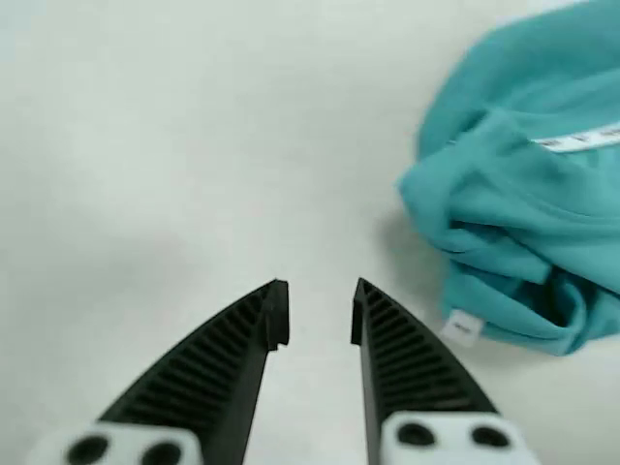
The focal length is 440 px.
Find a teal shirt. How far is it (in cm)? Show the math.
Pixel: (523, 223)
Edges: (509, 24), (509, 341)
Apparent span = 341 - 24 = 317 px
Physical span: about 16.7 cm
Depth = focal length * physical span / apparent span = 440 * 16.7 / 317 = 23.2 cm
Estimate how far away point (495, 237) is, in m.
0.229
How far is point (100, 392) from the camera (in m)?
0.257
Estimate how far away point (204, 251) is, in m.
0.249
